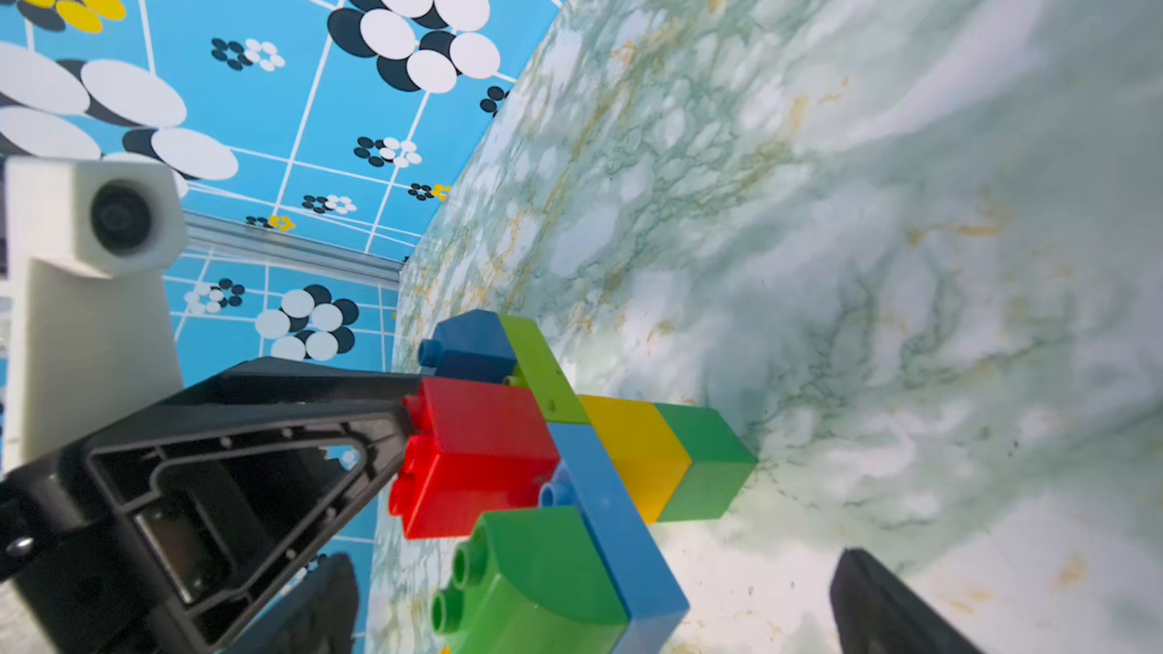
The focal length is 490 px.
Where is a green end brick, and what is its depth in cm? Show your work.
Location: (528, 612)
Opposite edges: (456, 550), (609, 652)
Size in the image = sqrt((609 - 456)^2 + (652 - 550)^2) = 184 px
Real size ≈ 4.1 cm
Distance = focal length * real size / size in the image = 490 * 4.1 / 184 = 10.9 cm
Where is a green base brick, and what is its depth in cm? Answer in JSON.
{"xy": [537, 374], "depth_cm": 18.2}
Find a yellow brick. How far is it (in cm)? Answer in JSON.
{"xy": [649, 455], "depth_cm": 17.2}
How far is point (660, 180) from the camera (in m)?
0.275
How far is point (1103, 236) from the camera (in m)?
0.125
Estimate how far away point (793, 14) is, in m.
0.218
